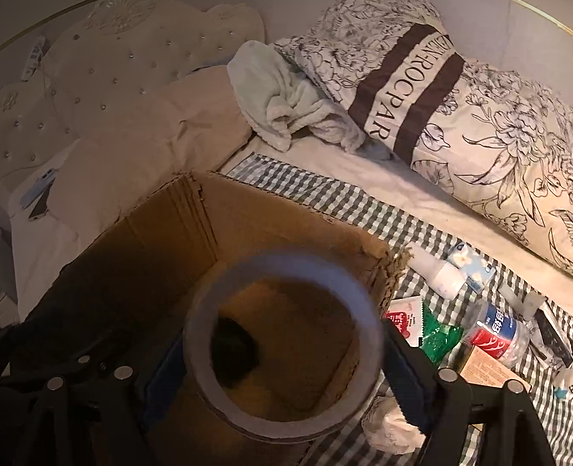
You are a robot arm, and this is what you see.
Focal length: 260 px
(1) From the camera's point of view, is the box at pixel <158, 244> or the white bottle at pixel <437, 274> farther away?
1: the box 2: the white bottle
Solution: 2
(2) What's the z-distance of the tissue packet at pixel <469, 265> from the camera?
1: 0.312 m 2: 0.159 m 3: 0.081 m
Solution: 1
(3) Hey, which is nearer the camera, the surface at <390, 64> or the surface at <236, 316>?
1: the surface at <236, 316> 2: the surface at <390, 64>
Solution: 1
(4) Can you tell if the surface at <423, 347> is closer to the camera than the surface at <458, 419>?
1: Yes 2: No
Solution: 2
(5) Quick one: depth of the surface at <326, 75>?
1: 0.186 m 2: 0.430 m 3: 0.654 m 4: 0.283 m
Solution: 2
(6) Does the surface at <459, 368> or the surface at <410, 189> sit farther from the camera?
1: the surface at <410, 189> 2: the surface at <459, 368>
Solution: 1
